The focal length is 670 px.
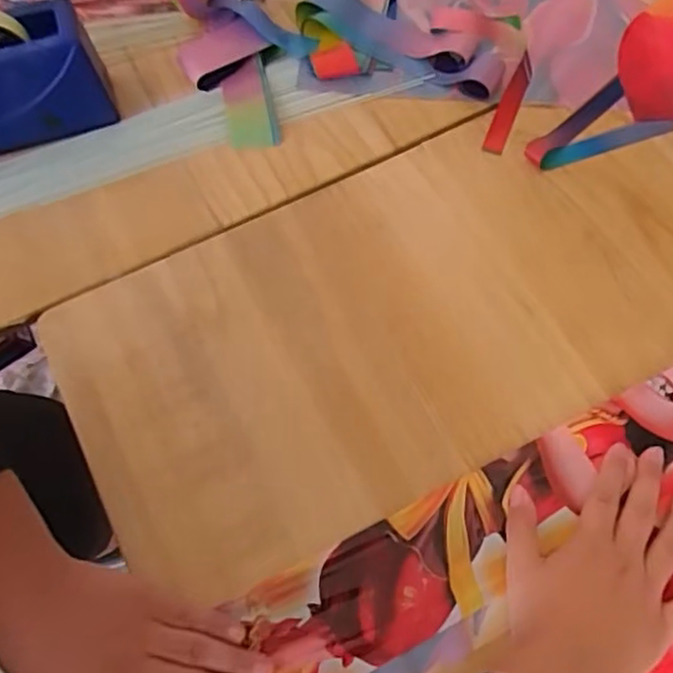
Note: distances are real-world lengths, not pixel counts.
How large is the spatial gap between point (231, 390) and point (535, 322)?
257mm

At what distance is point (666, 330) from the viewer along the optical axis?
21.34 inches

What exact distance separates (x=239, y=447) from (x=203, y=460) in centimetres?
2.9

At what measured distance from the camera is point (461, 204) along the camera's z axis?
0.616 meters

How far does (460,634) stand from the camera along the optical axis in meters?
0.461

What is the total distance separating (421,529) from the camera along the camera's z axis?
19.31 inches

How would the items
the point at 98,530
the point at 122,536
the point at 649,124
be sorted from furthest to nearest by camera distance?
the point at 649,124
the point at 98,530
the point at 122,536

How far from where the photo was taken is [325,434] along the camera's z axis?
53.0 cm

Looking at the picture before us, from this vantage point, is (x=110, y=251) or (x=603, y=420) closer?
(x=603, y=420)

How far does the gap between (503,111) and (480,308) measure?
0.212 meters

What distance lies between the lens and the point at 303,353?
559 millimetres

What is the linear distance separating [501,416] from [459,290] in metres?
0.120

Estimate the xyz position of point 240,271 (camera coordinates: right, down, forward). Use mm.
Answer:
(-83, -57, 588)

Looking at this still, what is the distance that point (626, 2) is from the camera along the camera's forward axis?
699mm

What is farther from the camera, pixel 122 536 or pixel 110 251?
pixel 110 251

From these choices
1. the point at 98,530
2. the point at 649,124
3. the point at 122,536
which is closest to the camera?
the point at 122,536

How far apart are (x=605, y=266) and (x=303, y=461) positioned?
0.309 meters

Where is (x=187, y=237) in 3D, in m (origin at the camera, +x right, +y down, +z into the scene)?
(-0.132, -0.088, 0.606)

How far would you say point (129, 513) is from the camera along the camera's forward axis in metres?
0.507

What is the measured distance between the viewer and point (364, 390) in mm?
544

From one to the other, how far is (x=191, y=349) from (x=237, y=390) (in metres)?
0.053

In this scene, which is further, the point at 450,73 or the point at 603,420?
the point at 450,73

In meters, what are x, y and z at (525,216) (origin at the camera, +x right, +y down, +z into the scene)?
(0.172, -0.109, 0.603)
